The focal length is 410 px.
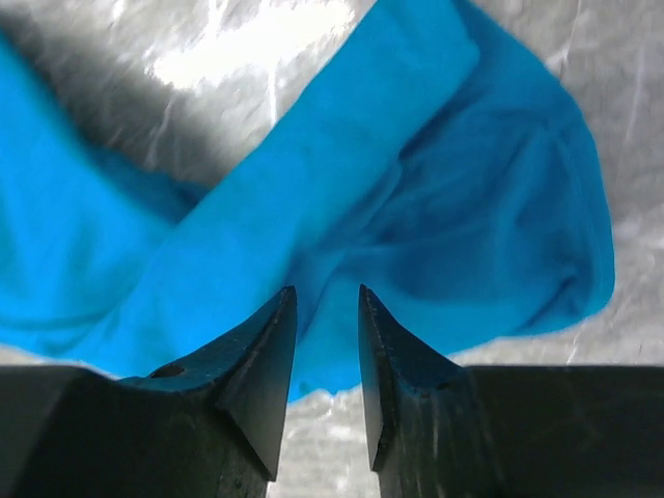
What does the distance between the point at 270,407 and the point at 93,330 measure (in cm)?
12.4

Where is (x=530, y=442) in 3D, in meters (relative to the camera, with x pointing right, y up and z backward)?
(0.014, -0.015, -0.030)

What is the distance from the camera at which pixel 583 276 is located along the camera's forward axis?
142 millimetres

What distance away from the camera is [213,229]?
14.4 centimetres

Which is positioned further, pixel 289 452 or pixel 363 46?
pixel 289 452

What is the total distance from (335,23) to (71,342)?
0.187 m

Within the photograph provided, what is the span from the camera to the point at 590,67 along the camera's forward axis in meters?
0.126

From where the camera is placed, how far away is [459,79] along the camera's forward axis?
12.1 centimetres

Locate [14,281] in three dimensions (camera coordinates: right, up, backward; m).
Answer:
(-0.138, -0.015, -0.170)

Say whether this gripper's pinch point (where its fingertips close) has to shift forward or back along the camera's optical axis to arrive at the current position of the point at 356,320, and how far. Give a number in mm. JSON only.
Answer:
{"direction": "forward", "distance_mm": 20}

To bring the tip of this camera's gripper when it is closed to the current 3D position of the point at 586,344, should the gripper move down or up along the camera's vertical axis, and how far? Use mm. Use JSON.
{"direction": "down", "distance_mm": 24}

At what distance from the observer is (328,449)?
26.0cm

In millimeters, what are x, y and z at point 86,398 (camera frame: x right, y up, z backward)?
(-23, -14, -36)

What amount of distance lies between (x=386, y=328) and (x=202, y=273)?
0.258 ft

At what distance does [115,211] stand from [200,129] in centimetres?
4.8

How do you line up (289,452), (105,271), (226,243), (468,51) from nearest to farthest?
(468,51) → (226,243) → (105,271) → (289,452)

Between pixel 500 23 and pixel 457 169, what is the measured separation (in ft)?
0.155

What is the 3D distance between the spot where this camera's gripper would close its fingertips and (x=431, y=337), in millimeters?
49

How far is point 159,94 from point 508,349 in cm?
18.8

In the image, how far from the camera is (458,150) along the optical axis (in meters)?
0.143

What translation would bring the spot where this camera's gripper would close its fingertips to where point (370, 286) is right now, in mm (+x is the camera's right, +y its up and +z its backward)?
(18, 2, -15)

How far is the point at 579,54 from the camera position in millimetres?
125

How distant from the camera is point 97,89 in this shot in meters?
0.171

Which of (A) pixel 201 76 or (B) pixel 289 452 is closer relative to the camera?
(A) pixel 201 76

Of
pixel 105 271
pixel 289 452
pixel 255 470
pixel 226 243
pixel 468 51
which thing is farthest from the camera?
pixel 289 452

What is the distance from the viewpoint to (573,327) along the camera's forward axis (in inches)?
6.83
